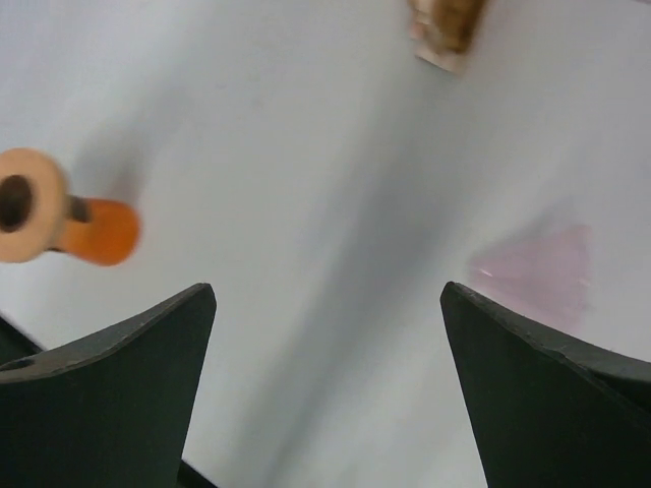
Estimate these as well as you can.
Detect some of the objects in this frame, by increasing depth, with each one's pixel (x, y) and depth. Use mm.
brown object: [446, 29], 383 mm
brown object: [38, 214], 391 mm
pink triangular object: [545, 281], 410 mm
orange cylindrical object: [111, 234], 485 mm

